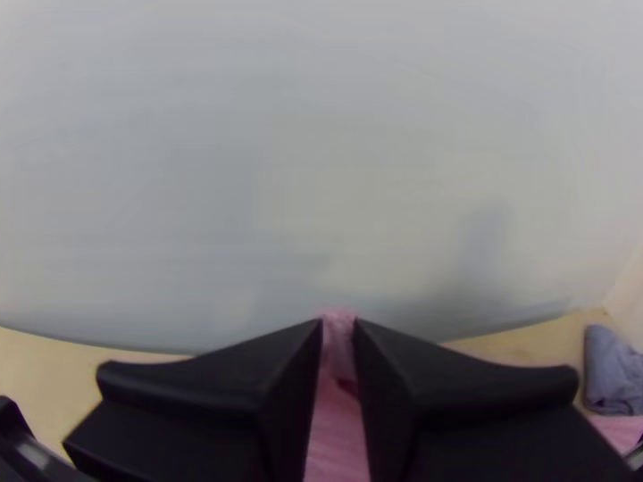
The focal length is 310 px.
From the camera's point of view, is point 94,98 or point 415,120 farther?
point 415,120

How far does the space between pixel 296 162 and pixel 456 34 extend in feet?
0.53

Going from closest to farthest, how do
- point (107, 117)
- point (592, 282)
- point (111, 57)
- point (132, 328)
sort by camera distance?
point (111, 57)
point (107, 117)
point (132, 328)
point (592, 282)

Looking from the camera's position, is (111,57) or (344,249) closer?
(111,57)

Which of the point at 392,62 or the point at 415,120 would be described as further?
the point at 415,120

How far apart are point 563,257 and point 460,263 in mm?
233

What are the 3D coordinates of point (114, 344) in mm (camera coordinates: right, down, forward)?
(-240, 117, 283)

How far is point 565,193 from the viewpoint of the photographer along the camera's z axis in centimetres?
30.1

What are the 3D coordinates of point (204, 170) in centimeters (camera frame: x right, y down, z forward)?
(-8.7, -5.3, 21.3)

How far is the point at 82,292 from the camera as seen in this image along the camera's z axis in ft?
0.79

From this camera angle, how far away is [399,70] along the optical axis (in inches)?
7.65

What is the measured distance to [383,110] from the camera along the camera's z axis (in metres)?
0.21

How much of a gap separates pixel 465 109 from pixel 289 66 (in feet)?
0.48

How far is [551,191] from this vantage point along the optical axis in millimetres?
293

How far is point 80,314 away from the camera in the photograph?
254 mm

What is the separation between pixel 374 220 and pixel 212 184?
141mm

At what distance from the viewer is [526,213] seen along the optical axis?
305mm

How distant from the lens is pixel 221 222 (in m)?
0.24

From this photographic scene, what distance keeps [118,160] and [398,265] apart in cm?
27.3

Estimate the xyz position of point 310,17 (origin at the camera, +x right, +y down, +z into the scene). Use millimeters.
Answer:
(-9, -146, 163)

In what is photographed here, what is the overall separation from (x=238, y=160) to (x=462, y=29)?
7.82 inches

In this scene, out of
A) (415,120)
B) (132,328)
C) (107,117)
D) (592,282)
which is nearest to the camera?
(107,117)

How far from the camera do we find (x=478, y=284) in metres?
0.35
